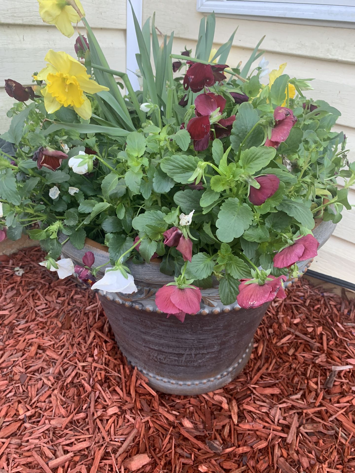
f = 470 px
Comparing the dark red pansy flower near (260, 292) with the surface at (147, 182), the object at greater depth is the surface at (147, 182).
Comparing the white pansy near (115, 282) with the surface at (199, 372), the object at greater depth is the surface at (199, 372).
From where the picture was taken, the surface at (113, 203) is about 72.0 centimetres away.
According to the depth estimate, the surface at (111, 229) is 70.9 centimetres from the camera.
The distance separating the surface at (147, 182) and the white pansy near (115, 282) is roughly 15.9 centimetres.
